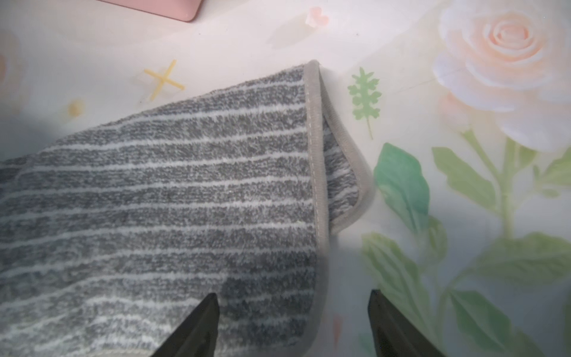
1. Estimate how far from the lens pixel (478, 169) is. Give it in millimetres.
around 126 millimetres
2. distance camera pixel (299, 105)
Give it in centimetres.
around 11 centimetres
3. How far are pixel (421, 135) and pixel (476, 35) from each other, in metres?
around 0.08 metres
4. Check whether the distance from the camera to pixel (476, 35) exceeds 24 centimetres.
no
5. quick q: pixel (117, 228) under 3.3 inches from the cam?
no
